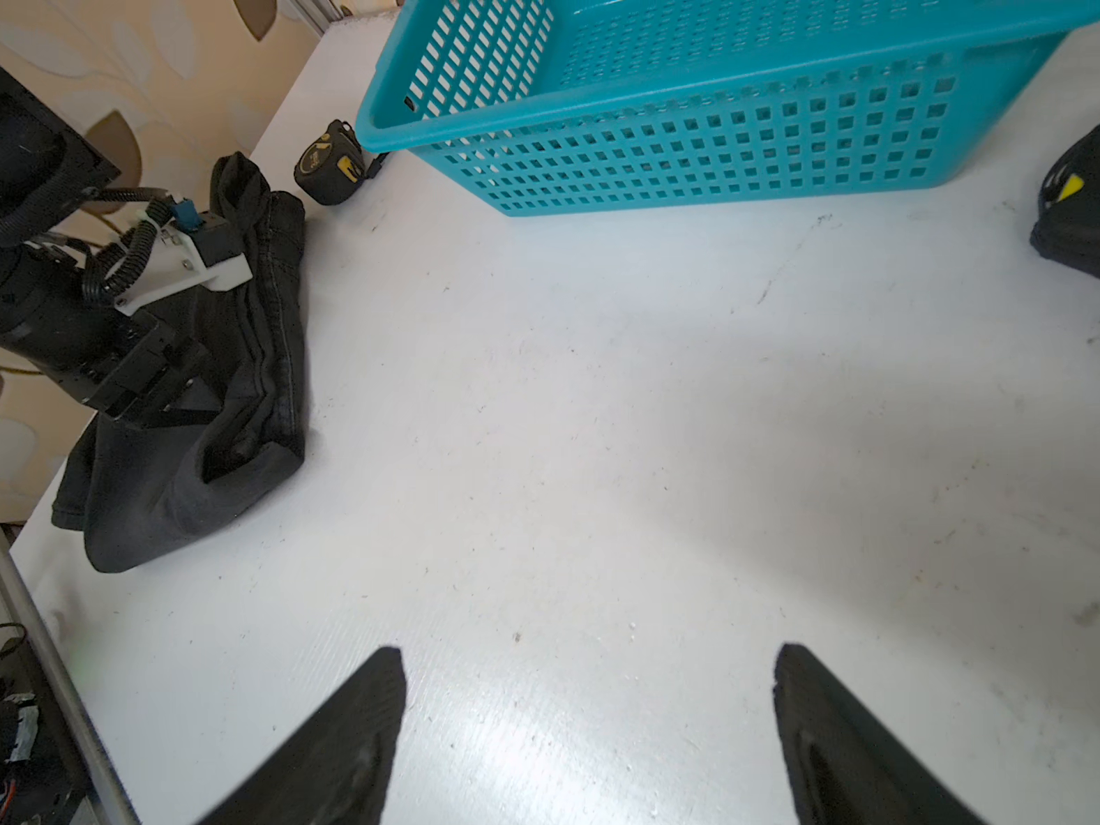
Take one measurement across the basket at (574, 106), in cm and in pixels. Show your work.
Actual size ≈ 30.5 cm
Edges: (362, 107), (1006, 107)
Size in the image = 1006 - 362 = 644 px
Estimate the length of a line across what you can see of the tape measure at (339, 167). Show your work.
Actual size ≈ 5.8 cm
Edges: (310, 145), (360, 184)
Size in the image = √((360 - 310)² + (184 - 145)²) = 63 px
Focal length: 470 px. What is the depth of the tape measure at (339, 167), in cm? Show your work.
Distance from the camera = focal length × actual size / size in the image = 470 × 5.8 / 63 = 43.3 cm
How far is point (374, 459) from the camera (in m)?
0.314
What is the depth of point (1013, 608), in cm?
17.1
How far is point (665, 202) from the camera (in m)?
0.281
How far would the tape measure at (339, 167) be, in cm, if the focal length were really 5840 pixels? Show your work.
Distance from the camera = focal length × actual size / size in the image = 5840 × 5.8 / 63 = 537.7 cm
